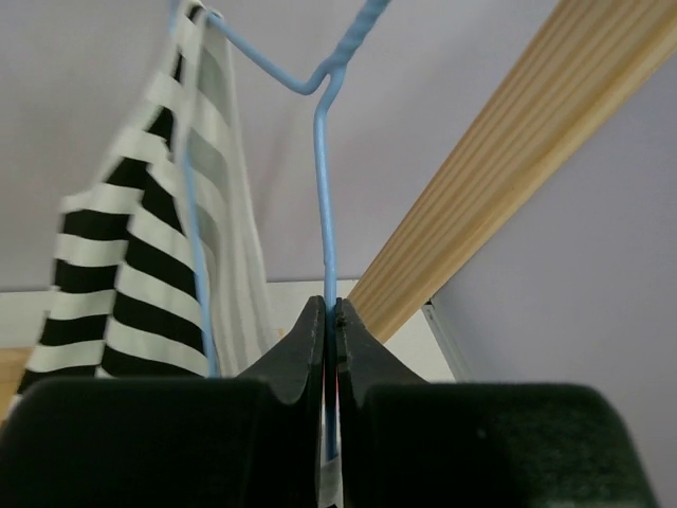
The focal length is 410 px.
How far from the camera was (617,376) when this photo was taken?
542 mm

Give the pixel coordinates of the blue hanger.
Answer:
(323,201)

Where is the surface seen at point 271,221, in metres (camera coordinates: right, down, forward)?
(-0.096, -0.050, 0.576)

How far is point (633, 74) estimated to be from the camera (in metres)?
0.149

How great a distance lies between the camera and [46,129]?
1.263 ft

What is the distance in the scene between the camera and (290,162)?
1.654 ft

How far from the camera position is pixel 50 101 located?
1.201 ft

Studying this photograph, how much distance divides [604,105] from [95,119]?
16.36 inches

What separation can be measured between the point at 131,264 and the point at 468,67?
0.422 meters

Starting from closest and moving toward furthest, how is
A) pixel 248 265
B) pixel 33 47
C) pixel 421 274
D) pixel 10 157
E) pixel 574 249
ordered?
pixel 248 265 < pixel 421 274 < pixel 33 47 < pixel 10 157 < pixel 574 249

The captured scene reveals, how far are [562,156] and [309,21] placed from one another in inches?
11.64

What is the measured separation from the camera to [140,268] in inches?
8.89

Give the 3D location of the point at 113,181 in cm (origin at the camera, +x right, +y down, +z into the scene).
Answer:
(-12.2, -4.1, 22.1)

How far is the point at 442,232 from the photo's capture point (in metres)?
0.230

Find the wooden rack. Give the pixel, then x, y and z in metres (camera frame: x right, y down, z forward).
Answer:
[497, 180], at (0.075, -0.037, 0.196)

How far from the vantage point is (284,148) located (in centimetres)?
48.5

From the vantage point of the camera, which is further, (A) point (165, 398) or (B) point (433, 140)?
(B) point (433, 140)

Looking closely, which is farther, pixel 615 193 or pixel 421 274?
pixel 615 193

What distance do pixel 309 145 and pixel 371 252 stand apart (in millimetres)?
268
